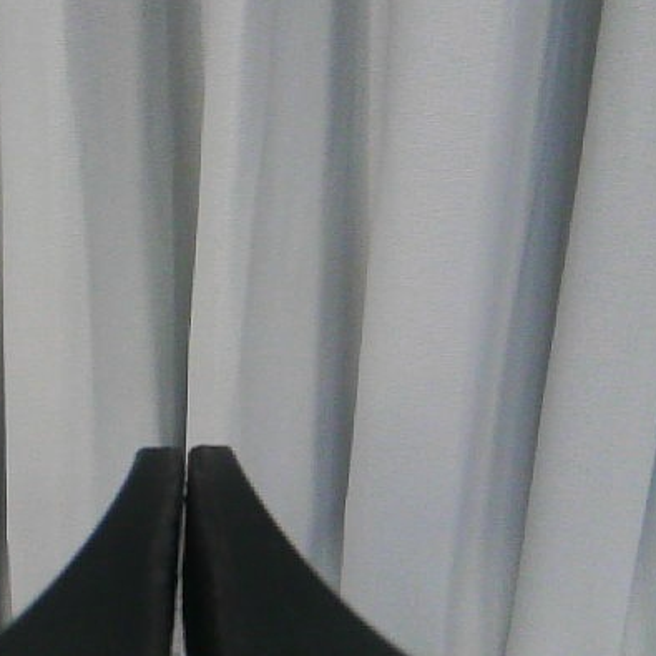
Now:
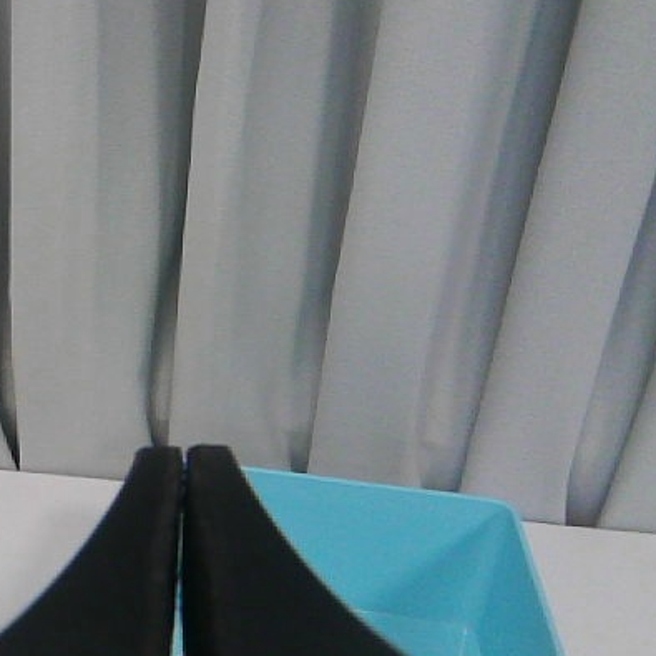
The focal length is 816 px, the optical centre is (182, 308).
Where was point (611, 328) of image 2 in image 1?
[639, 539]
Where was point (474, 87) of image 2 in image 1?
[469, 317]
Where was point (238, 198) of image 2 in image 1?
[238, 429]
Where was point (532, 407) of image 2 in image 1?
[566, 627]
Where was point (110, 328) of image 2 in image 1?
hidden
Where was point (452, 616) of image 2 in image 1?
out of view
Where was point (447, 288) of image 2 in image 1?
[463, 508]
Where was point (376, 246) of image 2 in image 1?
[385, 471]
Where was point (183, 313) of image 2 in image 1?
hidden
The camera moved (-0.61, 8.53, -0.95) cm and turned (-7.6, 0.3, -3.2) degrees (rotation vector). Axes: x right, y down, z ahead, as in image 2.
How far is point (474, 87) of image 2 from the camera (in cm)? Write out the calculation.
In image 1: (469, 317)
Lens distortion: small
Corrected for the turn = (469, 317) rotated by (7.6, -0.3, 3.2) degrees = (468, 224)
Disparity in y = 224 - 87 = 137 px
Pixels from centre = 224 - 308 = -84 px
Depth = (focal length * move down - pixels from centre * move ahead) / disparity = (816 * 8.53 - (-84) * (-0.95)) / 137 = (6960.48 - 79.8) / 137 = 6880.68 / 137 = 50.2 cm
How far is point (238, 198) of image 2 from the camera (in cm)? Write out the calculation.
In image 1: (238, 429)
Lens distortion: small
Corrected for the turn = (238, 429) rotated by (7.6, -0.3, 3.2) degrees = (229, 323)
Disparity in y = 323 - 198 = 125 px
Pixels from centre = 323 - 308 = 15 px
Depth = (focal length * move down - pixels from centre * move ahead) / disparity = (816 * 8.53 - 15 * (-0.95)) / 125 = (6960.48 - (-14.25)) / 125 = 6974.73 / 125 = 55.8 cm
